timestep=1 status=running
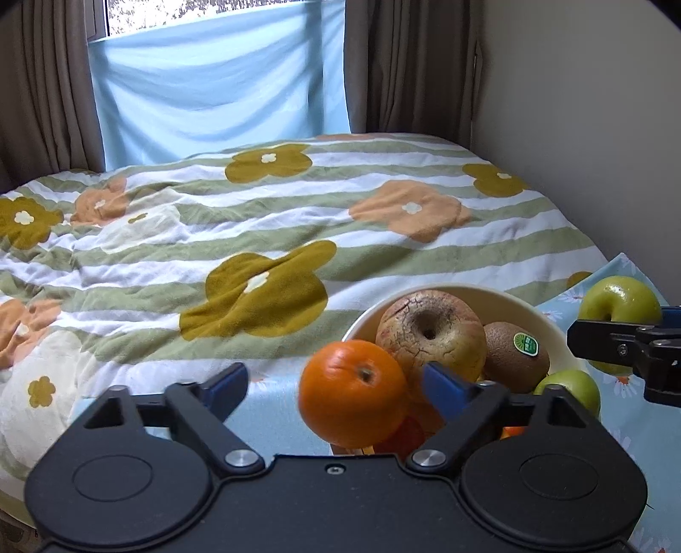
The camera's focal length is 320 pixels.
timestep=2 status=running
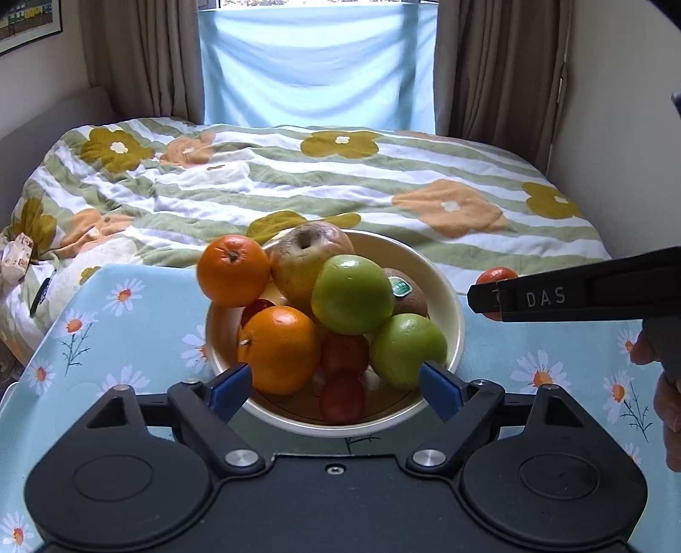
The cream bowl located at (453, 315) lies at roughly 23.9 centimetres from the camera.
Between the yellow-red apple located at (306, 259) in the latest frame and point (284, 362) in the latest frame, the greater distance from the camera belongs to the yellow-red apple located at (306, 259) in the latest frame.
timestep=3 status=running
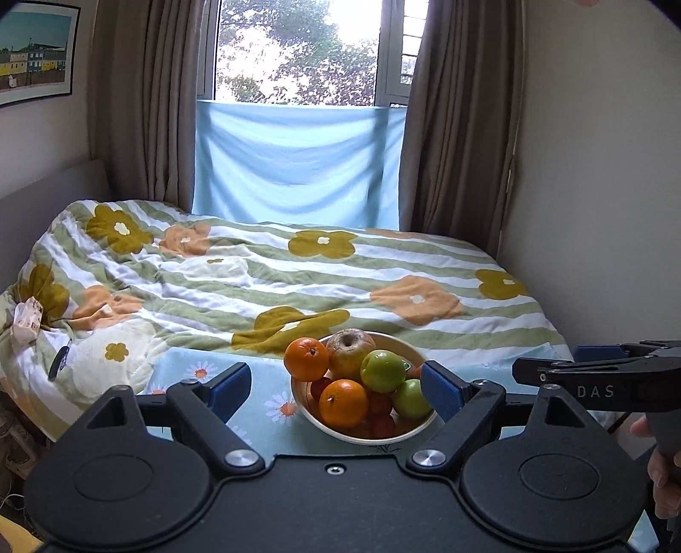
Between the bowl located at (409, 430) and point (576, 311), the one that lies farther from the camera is point (576, 311).
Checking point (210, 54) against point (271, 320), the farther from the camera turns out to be point (210, 54).
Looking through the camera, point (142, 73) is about 106.7 centimetres away.
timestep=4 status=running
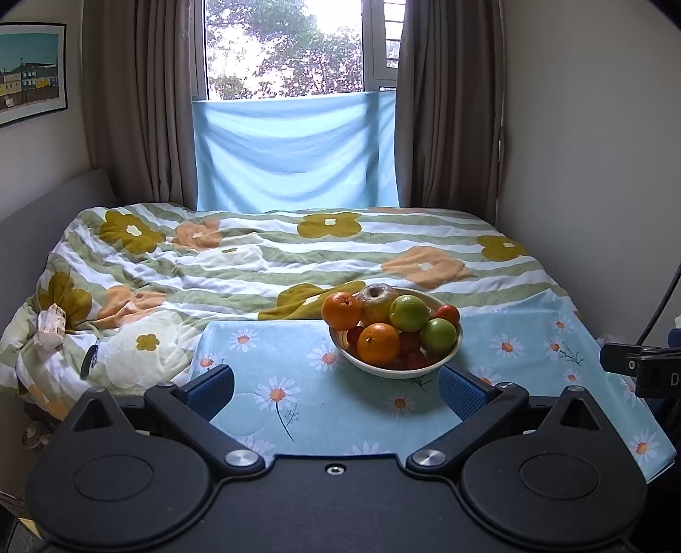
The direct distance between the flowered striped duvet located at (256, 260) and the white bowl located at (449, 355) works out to 85.4 centimetres.
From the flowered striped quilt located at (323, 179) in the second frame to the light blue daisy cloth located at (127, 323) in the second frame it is 68.4 centimetres.
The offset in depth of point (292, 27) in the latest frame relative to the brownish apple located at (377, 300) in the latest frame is 75.8 centimetres.
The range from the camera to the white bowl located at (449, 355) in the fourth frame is 40.8 centimetres.
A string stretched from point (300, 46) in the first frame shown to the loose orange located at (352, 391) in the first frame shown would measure 142.0 centimetres.
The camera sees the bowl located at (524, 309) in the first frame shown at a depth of 22.9 centimetres.
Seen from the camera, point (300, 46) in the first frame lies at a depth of 103.2 centimetres.
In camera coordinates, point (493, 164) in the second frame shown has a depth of 94.0 centimetres.
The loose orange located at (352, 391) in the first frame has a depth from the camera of 14.0 centimetres.
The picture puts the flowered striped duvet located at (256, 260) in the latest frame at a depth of 111.0 centimetres.
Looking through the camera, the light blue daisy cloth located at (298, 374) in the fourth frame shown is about 43.9 centimetres away.
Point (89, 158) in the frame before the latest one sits 122.8 centimetres from the camera.
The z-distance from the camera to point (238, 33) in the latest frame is 121.8 centimetres.
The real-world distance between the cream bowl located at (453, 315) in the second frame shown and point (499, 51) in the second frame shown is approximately 132.8 centimetres.
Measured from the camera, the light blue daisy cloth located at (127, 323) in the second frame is 27.5 centimetres away.
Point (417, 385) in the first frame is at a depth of 17.2 centimetres.
